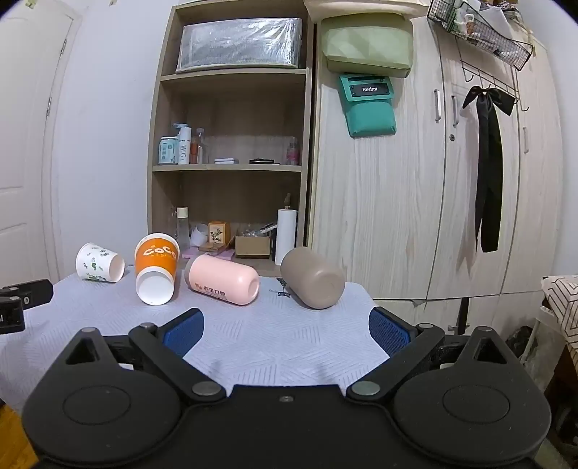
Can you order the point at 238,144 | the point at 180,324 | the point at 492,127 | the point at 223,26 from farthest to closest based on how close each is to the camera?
the point at 238,144, the point at 223,26, the point at 492,127, the point at 180,324

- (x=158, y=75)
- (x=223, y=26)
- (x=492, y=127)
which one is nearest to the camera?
(x=492, y=127)

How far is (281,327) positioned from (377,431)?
31.2 cm

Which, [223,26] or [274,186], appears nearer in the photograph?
[223,26]

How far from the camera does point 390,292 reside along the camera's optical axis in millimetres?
752

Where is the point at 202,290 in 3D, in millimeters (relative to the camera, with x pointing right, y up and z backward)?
(-130, -62, -407)

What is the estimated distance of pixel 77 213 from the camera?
43.58 inches

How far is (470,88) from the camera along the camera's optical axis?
1.918ft

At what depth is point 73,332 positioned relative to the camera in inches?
10.03

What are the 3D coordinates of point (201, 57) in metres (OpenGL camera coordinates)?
(-0.254, 0.586, -0.629)

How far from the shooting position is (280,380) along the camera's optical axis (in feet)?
0.799

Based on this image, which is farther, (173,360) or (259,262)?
(259,262)

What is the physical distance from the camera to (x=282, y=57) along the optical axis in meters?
0.636

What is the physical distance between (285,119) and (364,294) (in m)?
0.768

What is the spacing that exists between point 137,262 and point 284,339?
0.265 metres

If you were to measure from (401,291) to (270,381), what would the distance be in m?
0.627

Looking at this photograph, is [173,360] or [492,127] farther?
[492,127]

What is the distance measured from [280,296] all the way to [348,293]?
0.404 feet

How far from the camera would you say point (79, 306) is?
1.052ft

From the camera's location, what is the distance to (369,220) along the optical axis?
70.0 centimetres

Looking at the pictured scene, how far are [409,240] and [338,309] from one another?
42.6cm

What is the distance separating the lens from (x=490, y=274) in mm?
745

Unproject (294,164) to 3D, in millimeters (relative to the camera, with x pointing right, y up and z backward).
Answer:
(36, 315, -948)
